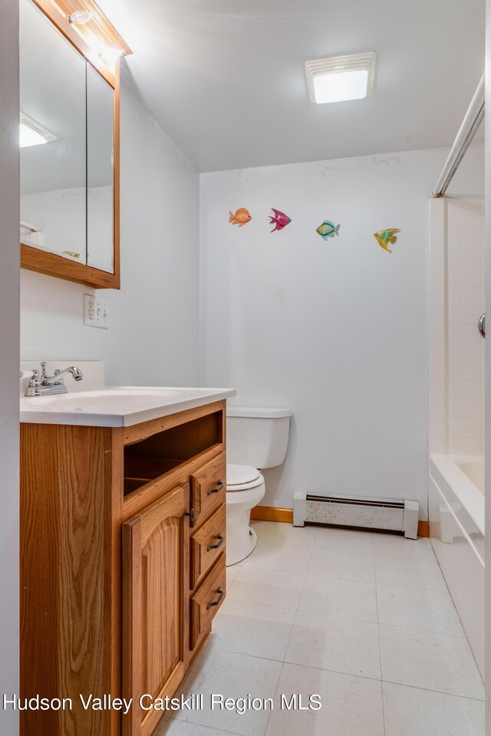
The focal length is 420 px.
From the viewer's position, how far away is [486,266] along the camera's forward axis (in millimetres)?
1010

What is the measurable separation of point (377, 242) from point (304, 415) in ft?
3.64

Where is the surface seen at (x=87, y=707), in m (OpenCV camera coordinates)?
(-0.32, 0.70, 0.86)

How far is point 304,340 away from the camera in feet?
8.39

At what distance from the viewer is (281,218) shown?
8.43ft

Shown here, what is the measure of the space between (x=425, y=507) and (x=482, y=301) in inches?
46.5

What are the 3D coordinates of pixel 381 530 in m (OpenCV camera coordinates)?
(0.78, 0.93, 2.39)

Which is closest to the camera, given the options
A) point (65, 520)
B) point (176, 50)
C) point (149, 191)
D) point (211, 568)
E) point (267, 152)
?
point (65, 520)

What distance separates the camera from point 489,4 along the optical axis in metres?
0.95

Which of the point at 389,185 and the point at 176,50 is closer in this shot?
the point at 176,50

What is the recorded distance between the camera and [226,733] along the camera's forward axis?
1104 mm

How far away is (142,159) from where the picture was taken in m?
1.94

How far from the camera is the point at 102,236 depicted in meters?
1.54

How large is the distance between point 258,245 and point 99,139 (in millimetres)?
1258

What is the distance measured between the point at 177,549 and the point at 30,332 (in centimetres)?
78

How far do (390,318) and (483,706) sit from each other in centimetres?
177

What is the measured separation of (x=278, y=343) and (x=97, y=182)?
1.41 meters

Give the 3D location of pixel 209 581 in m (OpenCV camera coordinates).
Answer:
(-0.11, 0.67, 1.31)

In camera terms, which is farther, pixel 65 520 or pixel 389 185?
pixel 389 185

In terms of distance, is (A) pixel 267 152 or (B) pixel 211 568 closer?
(B) pixel 211 568

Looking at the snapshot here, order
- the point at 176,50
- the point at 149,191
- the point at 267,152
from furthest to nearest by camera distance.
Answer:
1. the point at 267,152
2. the point at 149,191
3. the point at 176,50

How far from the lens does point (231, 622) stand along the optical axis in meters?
1.57

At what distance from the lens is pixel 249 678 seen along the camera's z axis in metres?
1.28
